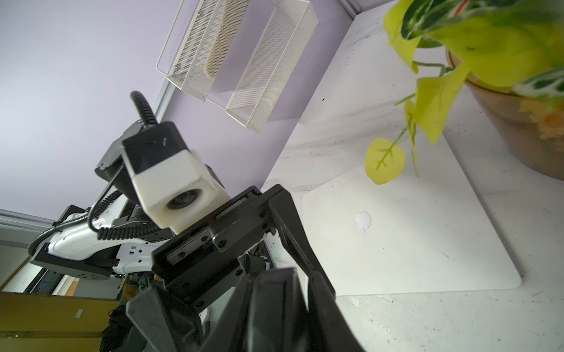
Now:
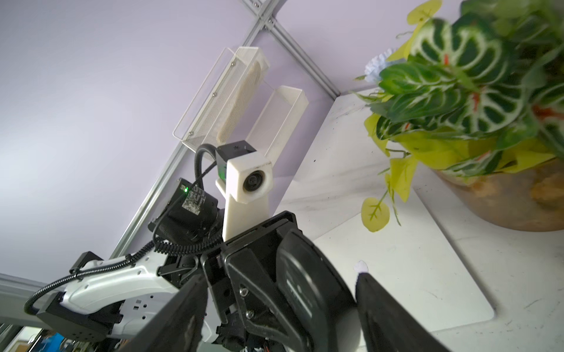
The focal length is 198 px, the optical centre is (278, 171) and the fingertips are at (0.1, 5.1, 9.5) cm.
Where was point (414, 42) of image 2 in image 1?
out of view
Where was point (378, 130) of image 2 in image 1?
[405, 25]
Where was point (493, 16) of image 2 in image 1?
out of view
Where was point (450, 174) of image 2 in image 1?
[526, 94]
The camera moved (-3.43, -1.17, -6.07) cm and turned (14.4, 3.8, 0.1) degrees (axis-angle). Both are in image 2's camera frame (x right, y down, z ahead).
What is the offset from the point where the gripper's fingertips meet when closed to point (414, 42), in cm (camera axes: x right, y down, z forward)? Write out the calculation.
Same point in image 1: out of view, so can't triangulate
Depth ≈ 13.2 cm
Right of the camera ≈ 9.1 cm
Down from the camera ≈ -8.1 cm
Offset = (right, down, depth) - fingertips = (9.1, -8.1, 13.2) - (0.1, 5.1, 9.5) = (9.0, -13.2, 3.7) cm
Between the fingers? no
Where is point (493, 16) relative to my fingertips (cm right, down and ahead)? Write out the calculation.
Same point in image 1: out of view, so can't triangulate
Depth ≈ 10.8 cm
Right of the camera ≈ 11.8 cm
Down from the camera ≈ -7.9 cm
Offset = (right, down, depth) - fingertips = (11.8, -7.9, 10.8) - (0.1, 5.1, 9.5) = (11.7, -13.0, 1.3) cm
Between the fingers? no
